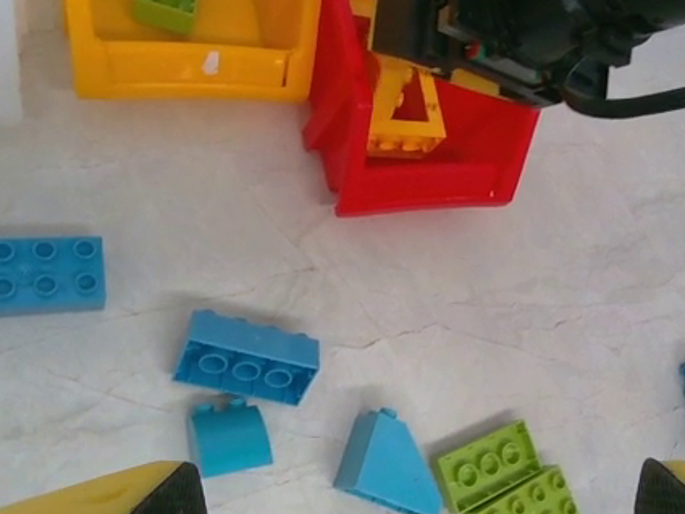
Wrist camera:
quick one: does the red bin at (411,175) move right or left to get to the long blue brick at (21,275)?
Answer:
left
Is the long blue brick at (21,275) sitting left or right of the blue wedge in the photo?
Answer:
left
Measured from the blue wedge, is the long blue brick at (21,275) up or down in the camera frame?
Answer:
up
On the screen, which way vertically is the blue wedge from the red bin at (411,175)? Up or down?
Answer:
down
